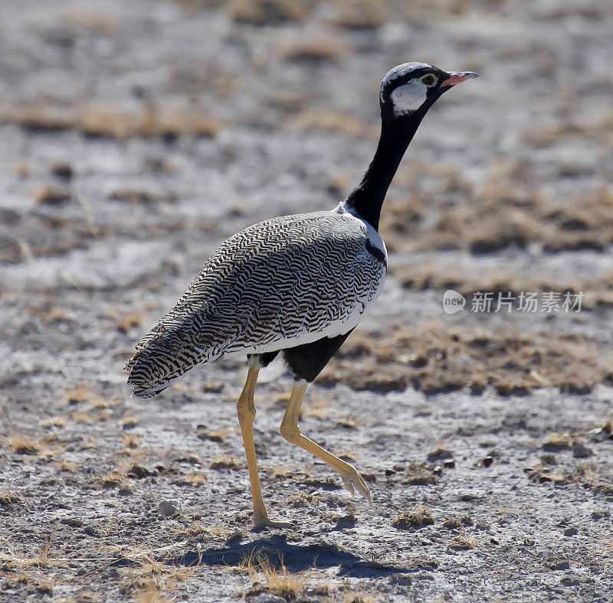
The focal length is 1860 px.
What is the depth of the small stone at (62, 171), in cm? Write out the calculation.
Edge pixels: (50, 171), (74, 171)
Real span ≈ 27.0 cm
Span in the image = 74 - 50 = 24 px
Depth = focal length · real span / span in the image = 1860 · 27.0 / 24 = 2092.5 cm
